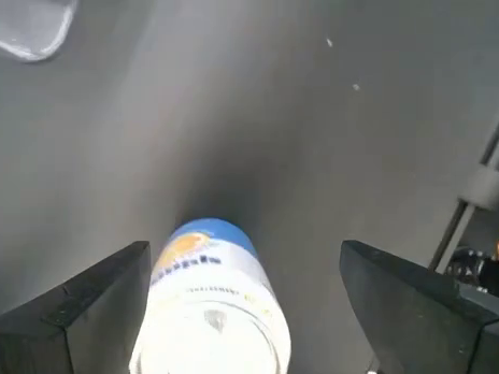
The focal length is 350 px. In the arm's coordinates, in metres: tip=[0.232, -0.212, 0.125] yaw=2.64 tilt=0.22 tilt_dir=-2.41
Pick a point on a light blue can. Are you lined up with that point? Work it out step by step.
Light blue can: pixel (209, 306)
Where the gripper would land: (214, 197)
Offset right in the picture ~ -0.011 m
Offset up in the picture ~ -0.021 m
Picture right, in the arm's axes = (cos(yaw), sin(yaw)) = (cos(2.64), sin(2.64)) = (-0.877, 0.481)
Picture up, in the arm's axes = (-sin(yaw), cos(yaw)) = (-0.481, -0.877)
Move = offset right * picture right + offset up * picture up = -0.011 * (-0.877, 0.481) + (-0.021) * (-0.481, -0.877) = (0.020, 0.013) m
Target = tip + move = (0.232, -0.212) + (0.020, 0.013) = (0.252, -0.199) m
Length of the move = sqrt(0.020**2 + 0.013**2) = 0.024 m
Lined up (within 0.02 m)? 0.024 >= 0.02, so no
